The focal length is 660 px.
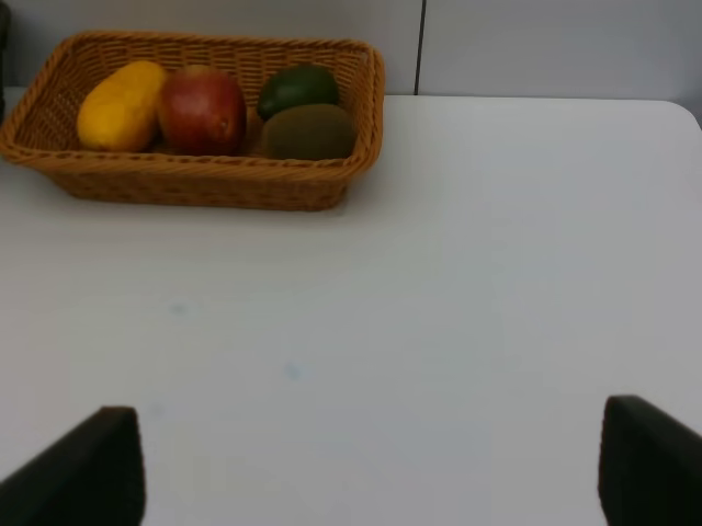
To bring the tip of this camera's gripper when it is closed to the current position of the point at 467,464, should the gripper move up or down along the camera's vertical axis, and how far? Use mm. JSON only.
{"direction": "down", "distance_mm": 87}

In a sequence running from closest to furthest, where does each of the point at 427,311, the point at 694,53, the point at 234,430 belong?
the point at 234,430, the point at 427,311, the point at 694,53

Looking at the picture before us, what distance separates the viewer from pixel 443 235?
535 millimetres

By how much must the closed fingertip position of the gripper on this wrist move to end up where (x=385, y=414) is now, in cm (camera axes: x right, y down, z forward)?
(1.9, 6.3, 30.0)

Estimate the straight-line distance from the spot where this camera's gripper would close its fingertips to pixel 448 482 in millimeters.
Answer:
290

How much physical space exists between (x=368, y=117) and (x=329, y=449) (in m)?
0.276

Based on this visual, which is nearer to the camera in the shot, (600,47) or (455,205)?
(455,205)

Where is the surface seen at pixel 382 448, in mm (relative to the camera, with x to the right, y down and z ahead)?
(20, 110, 403)

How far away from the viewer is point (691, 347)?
1.500 feet

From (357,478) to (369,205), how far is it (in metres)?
0.246

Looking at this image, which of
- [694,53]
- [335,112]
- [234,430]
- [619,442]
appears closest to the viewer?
[619,442]

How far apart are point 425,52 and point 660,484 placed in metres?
0.595

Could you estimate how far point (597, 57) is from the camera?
0.645 metres

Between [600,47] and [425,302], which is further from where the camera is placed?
[600,47]

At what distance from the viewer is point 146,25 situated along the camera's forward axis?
0.639 metres

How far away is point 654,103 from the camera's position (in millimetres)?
669

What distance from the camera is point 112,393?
429mm

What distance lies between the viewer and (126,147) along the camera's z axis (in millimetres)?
549

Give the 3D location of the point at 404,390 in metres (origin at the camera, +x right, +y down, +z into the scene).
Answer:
(0.036, 0.080, 0.432)

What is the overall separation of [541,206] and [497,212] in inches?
1.51

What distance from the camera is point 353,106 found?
0.610 meters

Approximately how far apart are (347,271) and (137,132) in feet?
0.709

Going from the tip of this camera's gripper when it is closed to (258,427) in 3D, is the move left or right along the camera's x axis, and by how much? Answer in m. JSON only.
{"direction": "left", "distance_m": 0.061}

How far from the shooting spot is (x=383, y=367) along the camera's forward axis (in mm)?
444

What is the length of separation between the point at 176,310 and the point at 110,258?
0.080m

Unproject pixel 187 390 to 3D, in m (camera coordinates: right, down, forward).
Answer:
(-0.105, 0.080, 0.431)

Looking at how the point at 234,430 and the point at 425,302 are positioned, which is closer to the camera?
the point at 234,430
